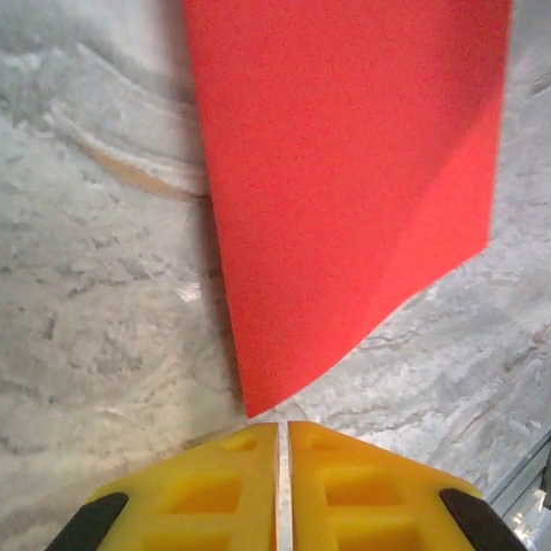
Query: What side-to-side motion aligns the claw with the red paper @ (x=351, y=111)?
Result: 1.2 cm to the right
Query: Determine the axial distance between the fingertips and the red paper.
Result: 1.5 cm
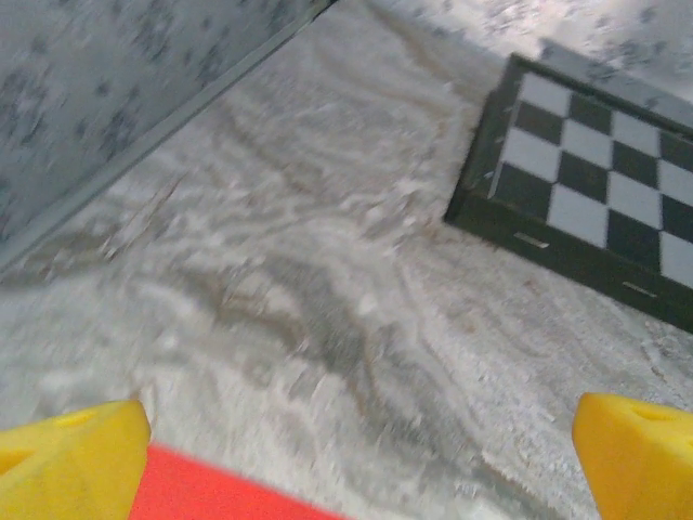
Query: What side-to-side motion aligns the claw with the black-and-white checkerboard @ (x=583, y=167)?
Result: 16.6 cm to the right
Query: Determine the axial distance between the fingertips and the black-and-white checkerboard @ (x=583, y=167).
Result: 24.4 cm
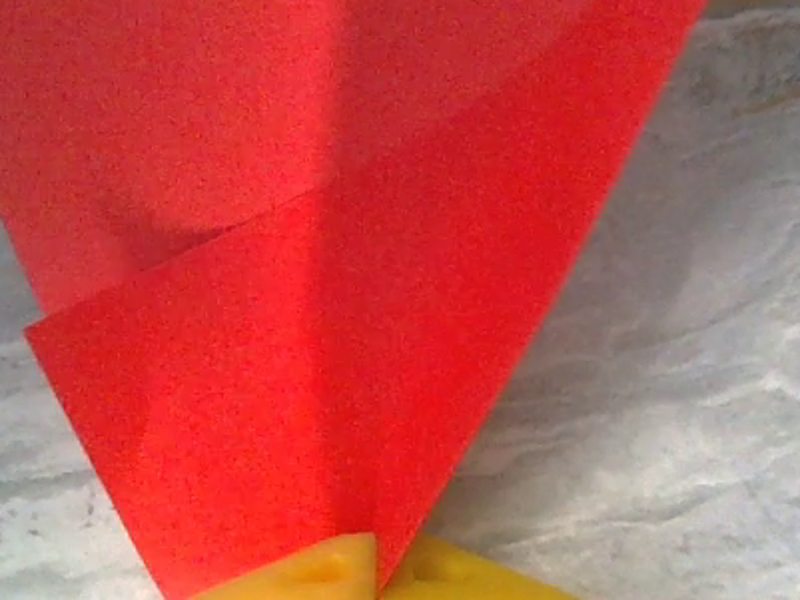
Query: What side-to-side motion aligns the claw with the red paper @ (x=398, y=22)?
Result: 0.3 cm to the right
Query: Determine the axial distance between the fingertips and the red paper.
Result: 2.9 cm
